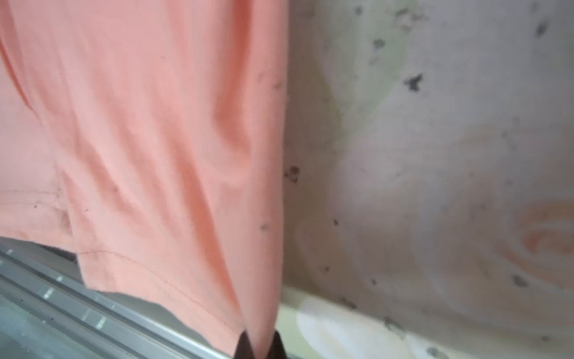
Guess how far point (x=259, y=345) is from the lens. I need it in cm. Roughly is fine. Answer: 8 cm
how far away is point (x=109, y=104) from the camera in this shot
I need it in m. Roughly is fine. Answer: 0.10 m
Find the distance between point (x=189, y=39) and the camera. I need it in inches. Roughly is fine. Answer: 3 in
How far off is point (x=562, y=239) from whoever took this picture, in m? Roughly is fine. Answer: 0.08 m
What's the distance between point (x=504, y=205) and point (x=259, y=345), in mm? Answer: 73 mm
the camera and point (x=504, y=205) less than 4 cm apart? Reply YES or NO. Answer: NO
